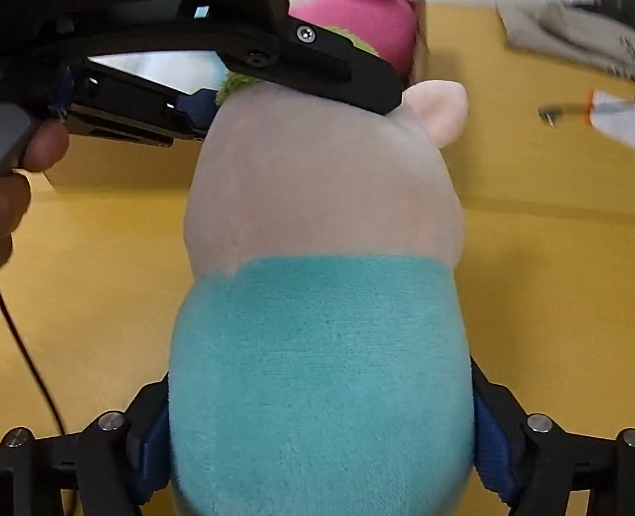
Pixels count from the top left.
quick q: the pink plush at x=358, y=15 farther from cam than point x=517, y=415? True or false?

True.

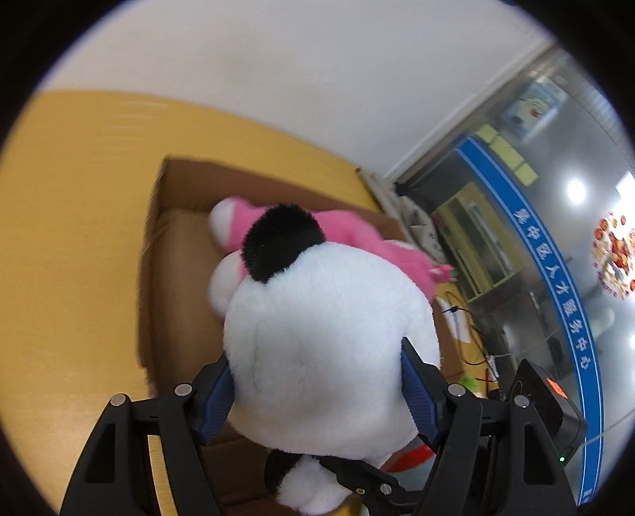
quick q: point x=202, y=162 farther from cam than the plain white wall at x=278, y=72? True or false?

False.

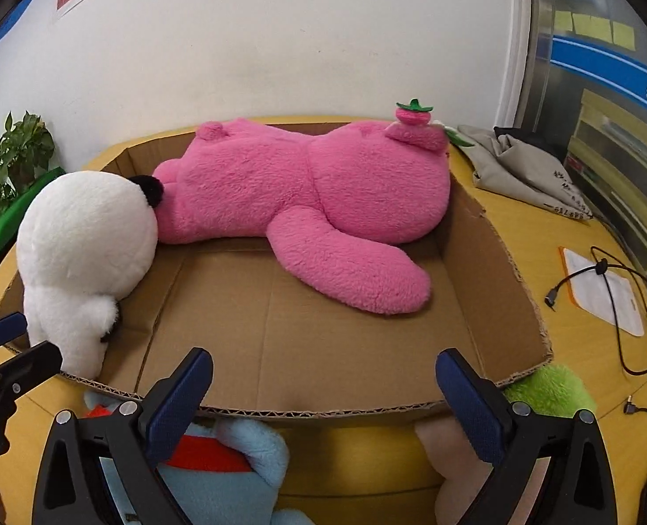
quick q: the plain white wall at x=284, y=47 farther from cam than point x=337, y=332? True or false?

True.

